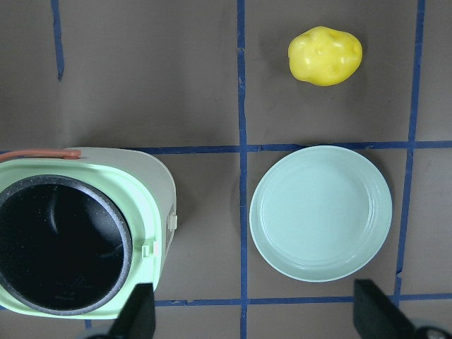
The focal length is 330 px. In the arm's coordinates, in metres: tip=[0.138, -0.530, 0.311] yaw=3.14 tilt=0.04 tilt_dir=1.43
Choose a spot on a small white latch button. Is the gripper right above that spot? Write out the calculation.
Small white latch button: at (172, 222)
Where the gripper would land: (237, 180)
Error right in the picture ≈ -0.081 m
Error up in the picture ≈ -0.034 m
Picture right, in the arm's axes = (cos(yaw), sin(yaw)) = (cos(3.14), sin(3.14)) = (-1.000, 0.002)
Picture up, in the arm's axes = (-sin(yaw), cos(yaw)) = (-0.002, -1.000)
Move = error right * picture right + error up * picture up = -0.081 * (-1.000, 0.002) + (-0.034) * (-0.002, -1.000) = (0.081, 0.034) m
Goal = tip + move = (0.138, -0.530) + (0.081, 0.034) = (0.219, -0.496) m
Length of the move = sqrt(0.081^2 + 0.034^2) = 0.088 m
Lined up (within 0.02 m)? 0.088 >= 0.02, so no
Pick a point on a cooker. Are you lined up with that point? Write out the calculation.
Cooker: at (77, 232)
Where the gripper would land: (237, 180)
Error right in the picture ≈ -0.211 m
Error up in the picture ≈ -0.055 m
Picture right, in the arm's axes = (cos(yaw), sin(yaw)) = (cos(3.14), sin(3.14)) = (-1.000, 0.002)
Picture up, in the arm's axes = (-sin(yaw), cos(yaw)) = (-0.002, -1.000)
Move = error right * picture right + error up * picture up = -0.211 * (-1.000, 0.002) + (-0.055) * (-0.002, -1.000) = (0.211, 0.055) m
Goal = tip + move = (0.138, -0.530) + (0.211, 0.055) = (0.349, -0.475) m
Length of the move = sqrt(0.211^2 + 0.055^2) = 0.218 m
Lined up (within 0.02 m)? 0.218 >= 0.02, so no
